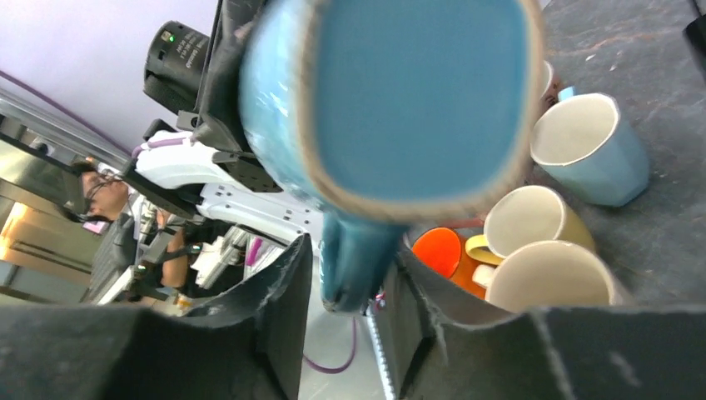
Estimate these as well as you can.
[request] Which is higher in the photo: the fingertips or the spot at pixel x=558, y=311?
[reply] The fingertips.
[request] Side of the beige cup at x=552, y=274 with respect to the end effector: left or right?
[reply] Right.
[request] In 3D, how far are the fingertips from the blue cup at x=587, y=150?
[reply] 28.9 centimetres.
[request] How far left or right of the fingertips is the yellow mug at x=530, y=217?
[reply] Right 18.6 centimetres.
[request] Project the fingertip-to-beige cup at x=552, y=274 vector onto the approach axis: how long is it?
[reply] 5.7 centimetres.
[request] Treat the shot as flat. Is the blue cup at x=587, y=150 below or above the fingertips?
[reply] Above.
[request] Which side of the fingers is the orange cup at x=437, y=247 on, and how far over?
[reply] Right 10.8 centimetres.
